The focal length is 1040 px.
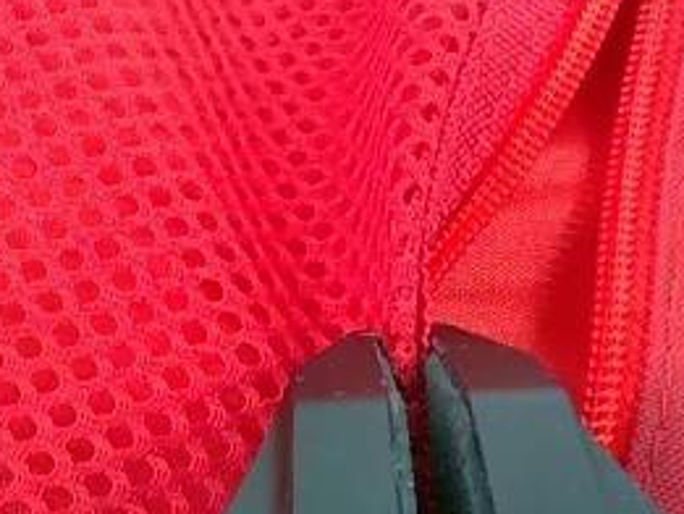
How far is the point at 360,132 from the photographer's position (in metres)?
0.12

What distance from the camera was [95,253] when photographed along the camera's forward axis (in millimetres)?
110

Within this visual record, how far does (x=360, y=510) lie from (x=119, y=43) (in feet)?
0.25

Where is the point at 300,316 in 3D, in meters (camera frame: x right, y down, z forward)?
(-0.005, 0.006, 0.109)

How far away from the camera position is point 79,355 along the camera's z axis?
104 mm

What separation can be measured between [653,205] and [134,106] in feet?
0.20

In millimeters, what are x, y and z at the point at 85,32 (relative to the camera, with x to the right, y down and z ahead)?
(-31, -27, 122)

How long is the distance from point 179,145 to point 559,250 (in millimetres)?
45

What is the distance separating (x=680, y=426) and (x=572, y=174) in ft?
0.10

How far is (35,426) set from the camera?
0.328 feet

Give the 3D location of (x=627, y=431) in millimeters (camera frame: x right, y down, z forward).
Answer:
(28, 17, 101)

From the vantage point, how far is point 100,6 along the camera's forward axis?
0.12m

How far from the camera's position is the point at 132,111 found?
11.9cm

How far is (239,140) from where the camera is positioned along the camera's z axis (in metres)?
0.12

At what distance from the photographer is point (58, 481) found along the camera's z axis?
3.82 inches

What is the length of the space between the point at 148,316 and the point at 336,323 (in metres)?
0.02

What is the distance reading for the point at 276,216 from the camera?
0.381 feet

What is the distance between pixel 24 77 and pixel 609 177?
68 mm
